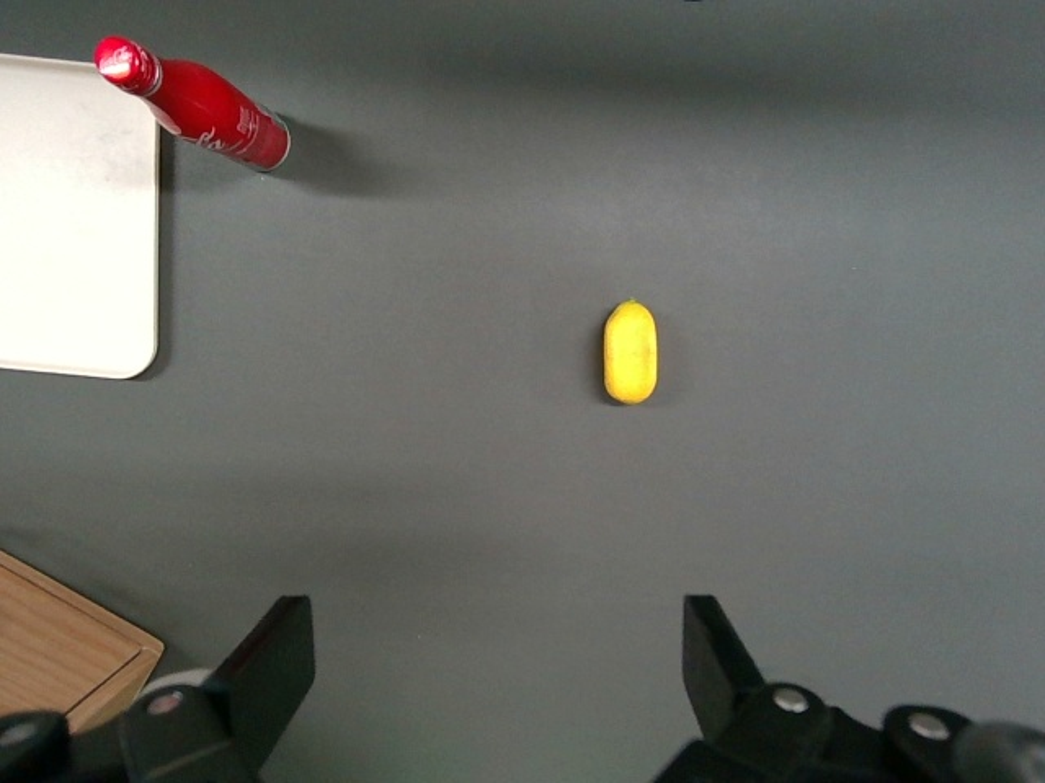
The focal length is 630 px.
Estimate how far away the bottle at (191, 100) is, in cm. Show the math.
Physical span ≈ 5.0 cm
Endpoints: (174, 135), (208, 67)
Apparent span = √((208 - 174)² + (135 - 67)²) = 76 px
Distance from the camera = focal length × physical span / apparent span = 630 × 5.0 / 76 = 41.4 cm
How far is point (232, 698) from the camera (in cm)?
10.6
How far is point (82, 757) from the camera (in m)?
0.095
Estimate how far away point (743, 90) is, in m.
0.539
